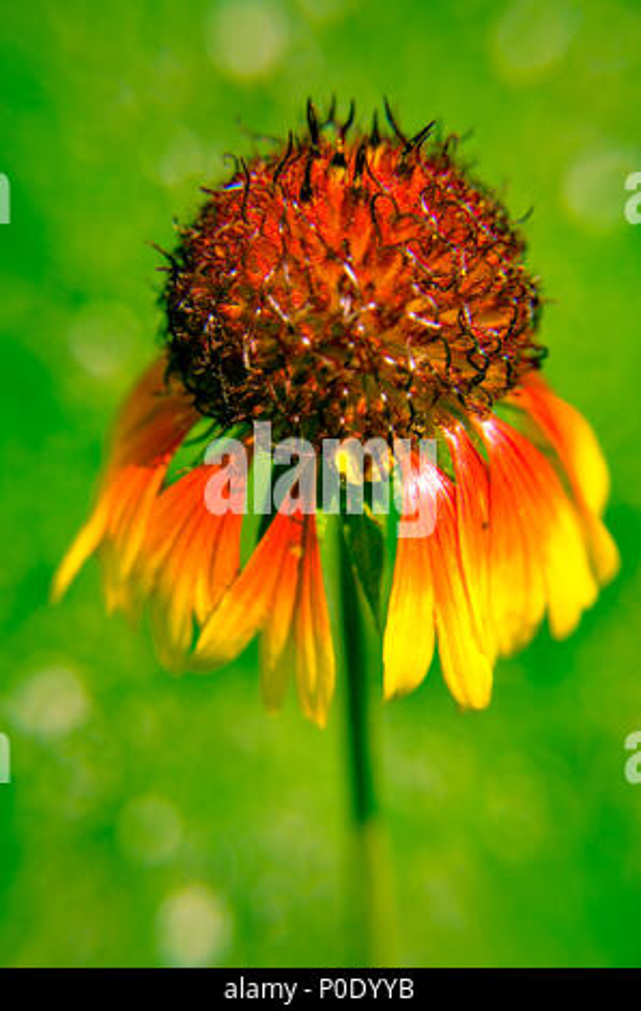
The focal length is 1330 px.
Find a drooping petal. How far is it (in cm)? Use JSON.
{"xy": [435, 601], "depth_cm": 9.1}
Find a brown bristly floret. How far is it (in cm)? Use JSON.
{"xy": [351, 289], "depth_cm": 8.7}
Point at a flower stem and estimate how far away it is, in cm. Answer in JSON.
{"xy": [362, 790], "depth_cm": 9.6}
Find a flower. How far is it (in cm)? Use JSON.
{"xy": [351, 362], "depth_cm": 8.7}
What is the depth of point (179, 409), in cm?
10.5
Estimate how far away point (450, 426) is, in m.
0.093
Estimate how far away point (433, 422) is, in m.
0.092
